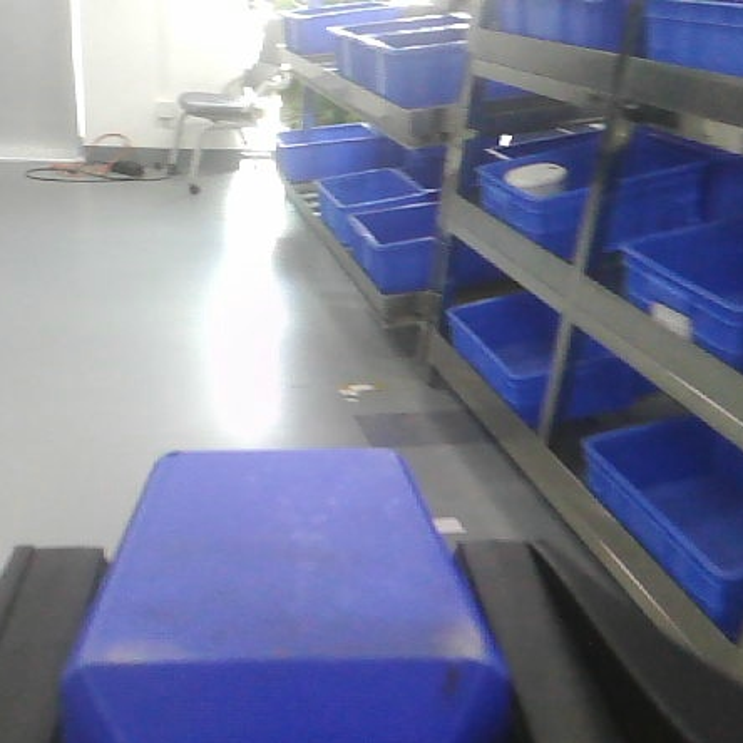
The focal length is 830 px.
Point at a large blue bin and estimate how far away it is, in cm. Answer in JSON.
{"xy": [286, 645], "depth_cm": 8.3}
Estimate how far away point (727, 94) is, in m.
1.20
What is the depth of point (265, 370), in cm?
230.5
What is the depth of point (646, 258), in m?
1.43
